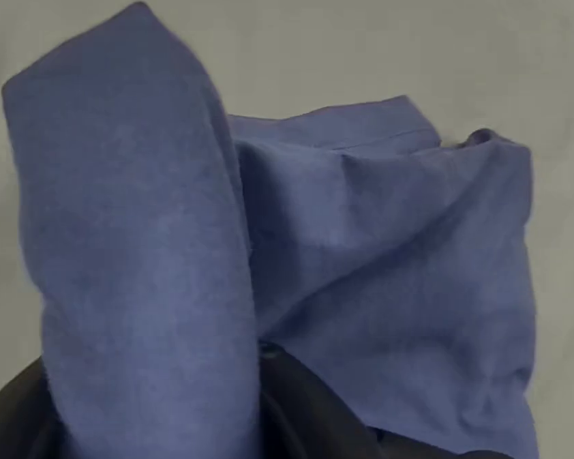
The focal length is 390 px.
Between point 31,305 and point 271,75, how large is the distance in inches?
5.96

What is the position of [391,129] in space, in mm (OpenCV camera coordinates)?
(50, -44, 175)

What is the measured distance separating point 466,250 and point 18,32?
24.4 centimetres

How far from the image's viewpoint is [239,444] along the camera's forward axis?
6.9 cm

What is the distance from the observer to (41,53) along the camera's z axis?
0.486 ft

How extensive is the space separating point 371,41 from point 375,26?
10 mm

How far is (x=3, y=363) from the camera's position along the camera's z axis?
5.43 inches

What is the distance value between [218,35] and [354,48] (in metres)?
0.067

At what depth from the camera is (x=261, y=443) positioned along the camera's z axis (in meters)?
0.075

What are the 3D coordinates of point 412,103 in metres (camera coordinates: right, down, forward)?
(0.064, -0.058, 0.180)

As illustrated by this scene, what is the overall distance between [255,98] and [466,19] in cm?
13.8

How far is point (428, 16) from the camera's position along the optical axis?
0.187 m

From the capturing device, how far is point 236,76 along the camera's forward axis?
0.544 feet

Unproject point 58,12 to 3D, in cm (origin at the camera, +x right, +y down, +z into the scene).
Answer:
(-11.3, -11.2, 15.2)

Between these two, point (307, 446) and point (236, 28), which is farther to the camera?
point (236, 28)

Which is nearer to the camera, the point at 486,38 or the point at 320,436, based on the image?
the point at 320,436

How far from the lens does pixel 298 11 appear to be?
17.3 centimetres

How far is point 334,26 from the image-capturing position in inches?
6.93

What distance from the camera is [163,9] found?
0.530 ft

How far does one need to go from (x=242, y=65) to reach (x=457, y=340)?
15.9 centimetres
